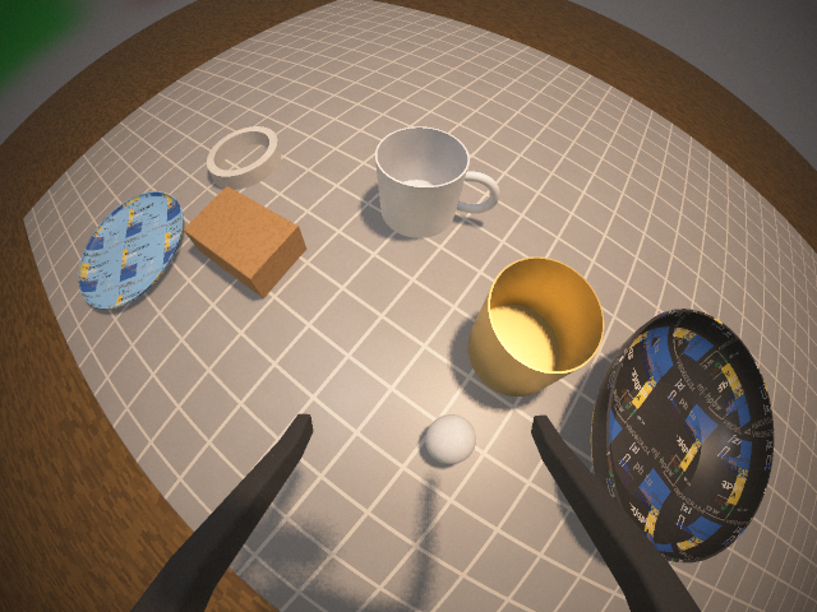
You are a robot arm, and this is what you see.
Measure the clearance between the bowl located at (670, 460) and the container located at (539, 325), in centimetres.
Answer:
around 2.4 centimeters
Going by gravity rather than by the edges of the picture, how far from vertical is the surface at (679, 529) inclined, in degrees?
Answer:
around 46 deg
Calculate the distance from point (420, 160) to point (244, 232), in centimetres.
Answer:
around 19.9 centimeters
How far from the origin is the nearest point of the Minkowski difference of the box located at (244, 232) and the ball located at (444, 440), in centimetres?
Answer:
around 19.6 centimeters
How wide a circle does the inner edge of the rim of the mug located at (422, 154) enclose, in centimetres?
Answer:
around 8.4 centimeters
